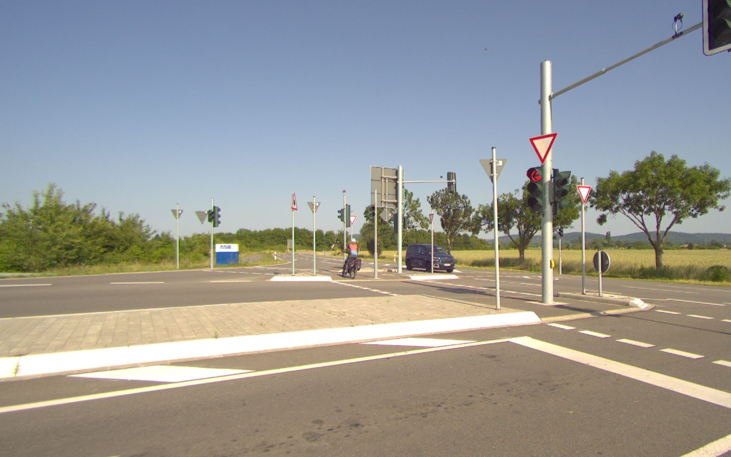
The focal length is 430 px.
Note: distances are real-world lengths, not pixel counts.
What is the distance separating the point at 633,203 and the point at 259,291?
120 feet

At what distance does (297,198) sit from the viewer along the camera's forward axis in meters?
17.8

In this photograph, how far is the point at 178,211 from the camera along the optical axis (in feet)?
72.1

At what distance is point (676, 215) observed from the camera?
1355 inches

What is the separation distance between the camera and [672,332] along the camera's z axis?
694 cm

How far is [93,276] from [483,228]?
42320 mm

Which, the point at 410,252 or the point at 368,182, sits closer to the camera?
the point at 368,182

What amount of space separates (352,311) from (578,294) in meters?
7.31

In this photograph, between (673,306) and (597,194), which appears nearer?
(673,306)

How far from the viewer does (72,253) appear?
2865cm

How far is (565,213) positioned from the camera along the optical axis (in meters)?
40.1

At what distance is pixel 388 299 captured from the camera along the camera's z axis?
9712 millimetres

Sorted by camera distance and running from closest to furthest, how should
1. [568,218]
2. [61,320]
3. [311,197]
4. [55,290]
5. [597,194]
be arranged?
1. [61,320]
2. [55,290]
3. [311,197]
4. [597,194]
5. [568,218]

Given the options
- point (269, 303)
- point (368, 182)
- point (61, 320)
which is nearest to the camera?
point (61, 320)

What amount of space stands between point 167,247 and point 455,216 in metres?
36.8

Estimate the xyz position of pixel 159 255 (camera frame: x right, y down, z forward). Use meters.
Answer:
(-18.20, 2.28, 39.18)

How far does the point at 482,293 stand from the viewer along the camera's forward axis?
1246 cm

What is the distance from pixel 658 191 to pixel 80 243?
150ft

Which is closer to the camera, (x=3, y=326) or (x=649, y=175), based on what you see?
(x=3, y=326)

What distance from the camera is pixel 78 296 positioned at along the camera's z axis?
1009 centimetres

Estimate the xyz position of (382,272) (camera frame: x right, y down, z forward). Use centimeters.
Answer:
(90, 211, 2149)

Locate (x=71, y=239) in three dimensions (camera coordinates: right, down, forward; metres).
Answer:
(-20.34, 0.78, 31.00)

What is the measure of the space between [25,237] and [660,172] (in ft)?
140
